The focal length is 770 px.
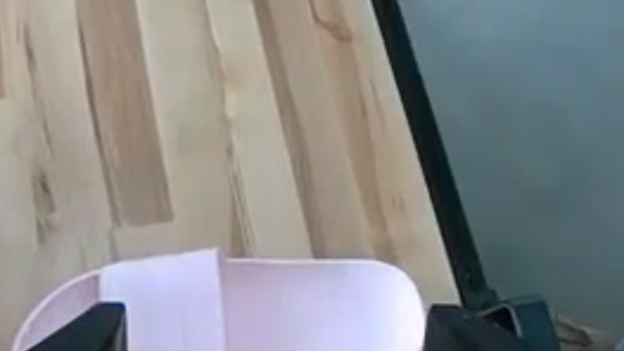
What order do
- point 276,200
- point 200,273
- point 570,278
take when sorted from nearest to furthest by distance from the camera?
point 200,273, point 276,200, point 570,278

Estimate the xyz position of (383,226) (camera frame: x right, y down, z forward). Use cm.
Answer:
(4.7, 3.6, 54.1)

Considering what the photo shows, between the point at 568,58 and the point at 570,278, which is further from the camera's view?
the point at 568,58

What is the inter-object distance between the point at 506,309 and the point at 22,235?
1.003 ft

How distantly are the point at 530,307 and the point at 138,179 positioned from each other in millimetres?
262

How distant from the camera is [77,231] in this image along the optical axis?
482 mm

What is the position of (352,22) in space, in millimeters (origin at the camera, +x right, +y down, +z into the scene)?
(29, -118, 608)

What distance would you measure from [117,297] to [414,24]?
1.492m

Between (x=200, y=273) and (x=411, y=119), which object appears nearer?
(x=200, y=273)

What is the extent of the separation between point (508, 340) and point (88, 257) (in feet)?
1.370

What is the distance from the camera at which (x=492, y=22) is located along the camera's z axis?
1.883 m

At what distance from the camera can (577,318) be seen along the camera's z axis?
1595 millimetres

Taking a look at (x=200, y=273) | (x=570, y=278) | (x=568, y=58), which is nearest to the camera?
(x=200, y=273)

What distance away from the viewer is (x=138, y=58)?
1.793ft

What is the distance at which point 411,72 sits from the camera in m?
0.604

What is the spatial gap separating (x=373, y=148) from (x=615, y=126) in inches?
56.41

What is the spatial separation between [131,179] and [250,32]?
0.151 metres

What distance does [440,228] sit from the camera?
21.77 inches

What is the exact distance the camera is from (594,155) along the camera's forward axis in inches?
70.64

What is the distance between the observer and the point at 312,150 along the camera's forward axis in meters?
0.551

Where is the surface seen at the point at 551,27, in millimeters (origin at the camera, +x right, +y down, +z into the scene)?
(562, -351, 1924)

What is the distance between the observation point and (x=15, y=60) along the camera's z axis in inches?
20.47
